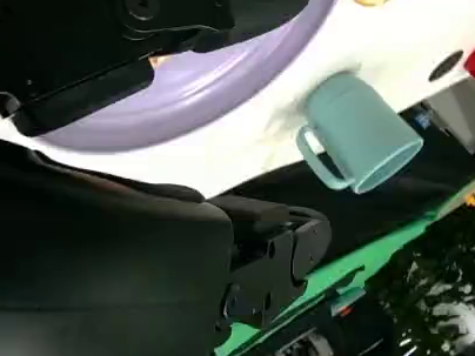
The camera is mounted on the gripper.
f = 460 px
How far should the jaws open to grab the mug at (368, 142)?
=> 11.4 centimetres
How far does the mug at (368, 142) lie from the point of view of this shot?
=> 40.8 centimetres
